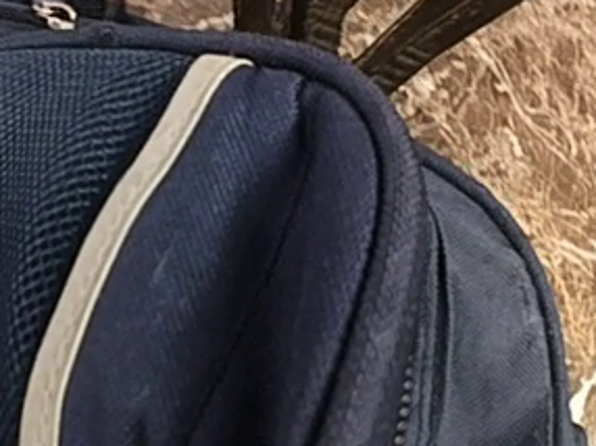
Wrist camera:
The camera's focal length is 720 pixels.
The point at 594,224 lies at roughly 315 mm from the camera.
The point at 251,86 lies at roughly 125 mm from the camera.
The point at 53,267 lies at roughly 128 mm from the camera.
